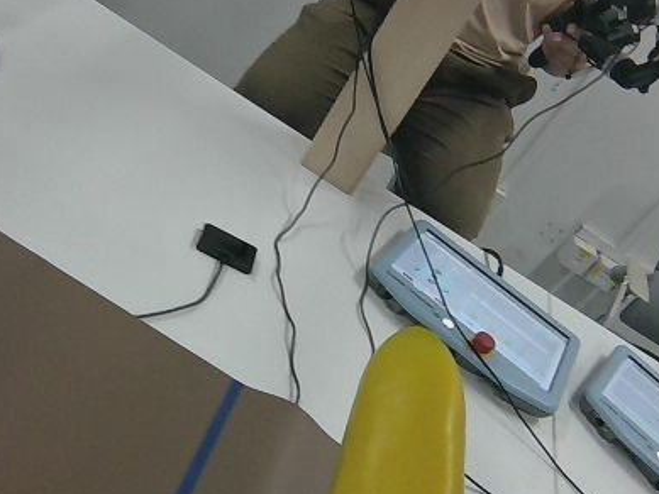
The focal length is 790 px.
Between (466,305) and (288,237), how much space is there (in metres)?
0.271

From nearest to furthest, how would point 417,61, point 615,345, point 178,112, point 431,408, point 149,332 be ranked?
point 431,408
point 149,332
point 417,61
point 178,112
point 615,345

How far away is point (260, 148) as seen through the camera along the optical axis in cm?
117.6

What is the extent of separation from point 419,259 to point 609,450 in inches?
14.09

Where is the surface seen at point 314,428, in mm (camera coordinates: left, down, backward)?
(13, 160, -686)

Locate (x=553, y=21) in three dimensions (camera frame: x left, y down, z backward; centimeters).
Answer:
(-31.0, -31.4, -111.8)

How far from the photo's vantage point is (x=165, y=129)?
1.102 meters

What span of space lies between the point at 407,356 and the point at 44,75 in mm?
948

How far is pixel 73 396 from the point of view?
597 millimetres

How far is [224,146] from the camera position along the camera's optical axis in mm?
1136

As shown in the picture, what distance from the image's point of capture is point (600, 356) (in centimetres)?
119.9

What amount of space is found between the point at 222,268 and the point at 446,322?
31.5cm

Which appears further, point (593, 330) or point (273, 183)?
point (593, 330)

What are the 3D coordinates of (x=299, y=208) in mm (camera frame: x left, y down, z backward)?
(43, -53, -1099)

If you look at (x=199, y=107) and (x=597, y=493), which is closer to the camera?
(x=597, y=493)

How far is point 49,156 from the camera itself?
945mm

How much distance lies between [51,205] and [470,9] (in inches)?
22.52

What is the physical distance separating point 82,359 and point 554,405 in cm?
63.7

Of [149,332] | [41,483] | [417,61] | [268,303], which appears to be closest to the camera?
[41,483]

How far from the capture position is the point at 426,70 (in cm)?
105.5

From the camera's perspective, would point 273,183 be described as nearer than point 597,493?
No

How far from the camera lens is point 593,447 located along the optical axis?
41.07 inches

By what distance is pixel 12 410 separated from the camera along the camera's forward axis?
564 mm
